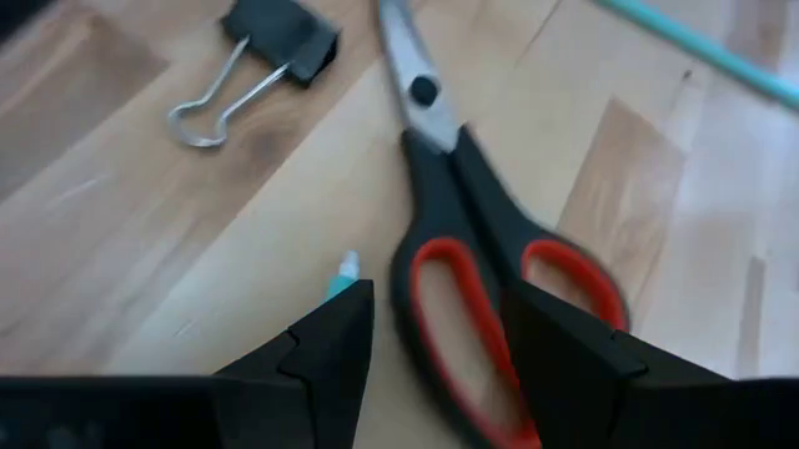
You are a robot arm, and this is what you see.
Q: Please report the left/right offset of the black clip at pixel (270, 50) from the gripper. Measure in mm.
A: left 49
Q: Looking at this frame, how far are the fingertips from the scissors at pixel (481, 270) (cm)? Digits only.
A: 1.7
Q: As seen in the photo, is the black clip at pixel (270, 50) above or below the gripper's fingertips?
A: above
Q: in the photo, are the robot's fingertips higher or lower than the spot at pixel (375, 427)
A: higher
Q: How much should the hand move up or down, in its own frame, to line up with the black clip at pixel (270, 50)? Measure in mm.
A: up 64
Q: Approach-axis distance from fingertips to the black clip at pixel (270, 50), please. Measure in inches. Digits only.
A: 1.3
